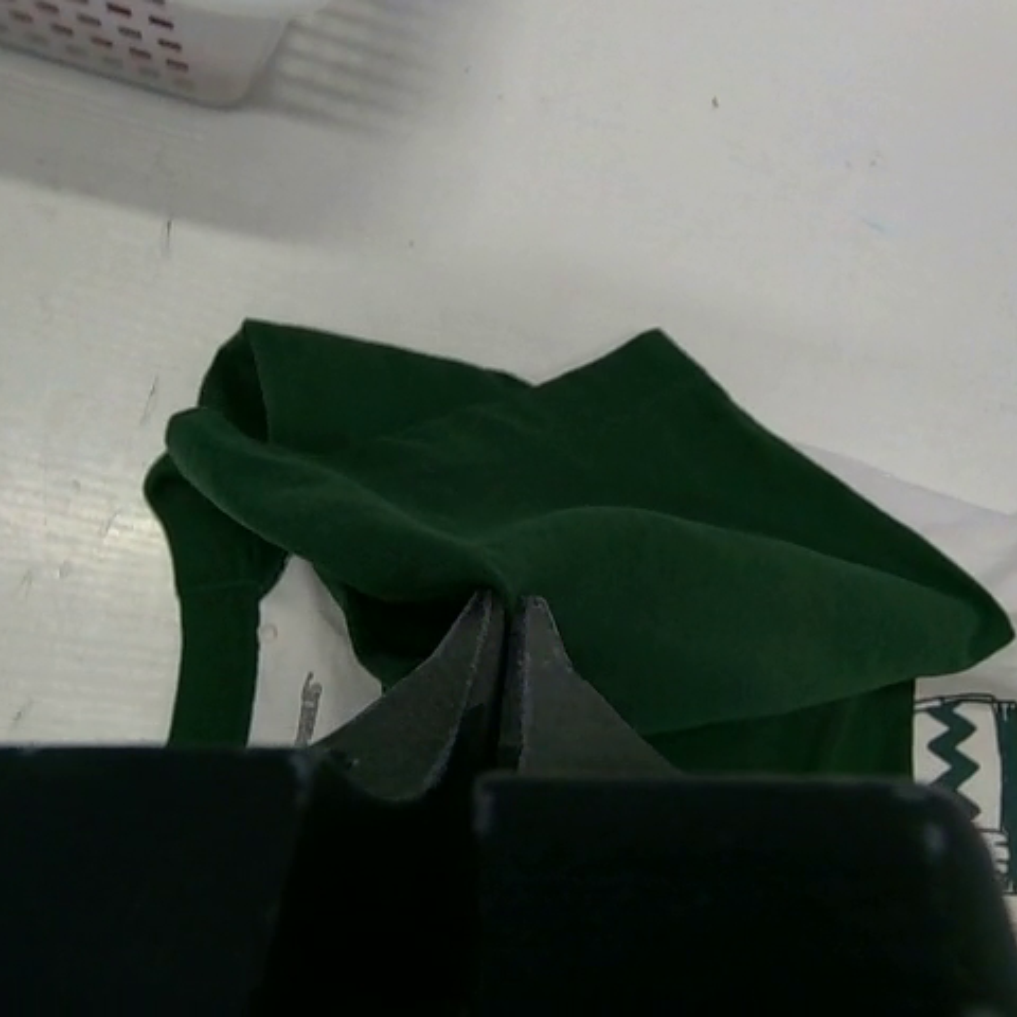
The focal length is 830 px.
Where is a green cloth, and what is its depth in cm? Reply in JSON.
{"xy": [755, 615], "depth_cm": 26.5}
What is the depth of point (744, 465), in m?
0.312
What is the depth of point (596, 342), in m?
0.318
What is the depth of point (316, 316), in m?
0.285
